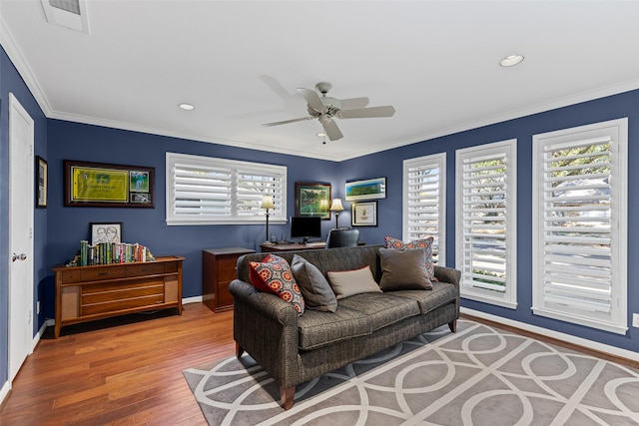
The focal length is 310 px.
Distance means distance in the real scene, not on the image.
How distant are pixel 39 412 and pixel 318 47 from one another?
122 inches

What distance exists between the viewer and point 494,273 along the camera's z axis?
3756 millimetres

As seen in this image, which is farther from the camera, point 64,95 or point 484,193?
point 484,193

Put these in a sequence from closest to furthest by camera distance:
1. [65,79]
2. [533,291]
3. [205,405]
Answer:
[205,405], [65,79], [533,291]

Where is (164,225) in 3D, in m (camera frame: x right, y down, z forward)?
(-2.18, 0.18, 4.31)

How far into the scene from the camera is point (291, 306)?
6.84 ft

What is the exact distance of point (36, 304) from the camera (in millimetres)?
3152

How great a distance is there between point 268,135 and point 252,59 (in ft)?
7.09

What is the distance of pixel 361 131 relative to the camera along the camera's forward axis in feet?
14.3

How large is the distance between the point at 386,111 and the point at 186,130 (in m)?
2.96

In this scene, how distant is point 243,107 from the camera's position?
3.42m

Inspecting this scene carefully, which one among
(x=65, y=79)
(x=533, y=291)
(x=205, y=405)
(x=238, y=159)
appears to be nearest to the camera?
(x=205, y=405)

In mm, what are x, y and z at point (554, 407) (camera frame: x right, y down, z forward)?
(1593, 1319, 2078)

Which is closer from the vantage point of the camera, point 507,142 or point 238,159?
point 507,142

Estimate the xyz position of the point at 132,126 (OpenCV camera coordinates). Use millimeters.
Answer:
(-2477, -1149, 4059)

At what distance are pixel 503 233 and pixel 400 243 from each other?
4.07 ft

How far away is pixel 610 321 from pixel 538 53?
2545mm

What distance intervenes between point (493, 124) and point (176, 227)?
444cm

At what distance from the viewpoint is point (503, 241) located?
3654 mm

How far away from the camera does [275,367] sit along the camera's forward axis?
82.6 inches

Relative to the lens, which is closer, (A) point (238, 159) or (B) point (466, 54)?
(B) point (466, 54)

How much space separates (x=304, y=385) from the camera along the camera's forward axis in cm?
234

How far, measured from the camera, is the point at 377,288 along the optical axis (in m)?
3.18
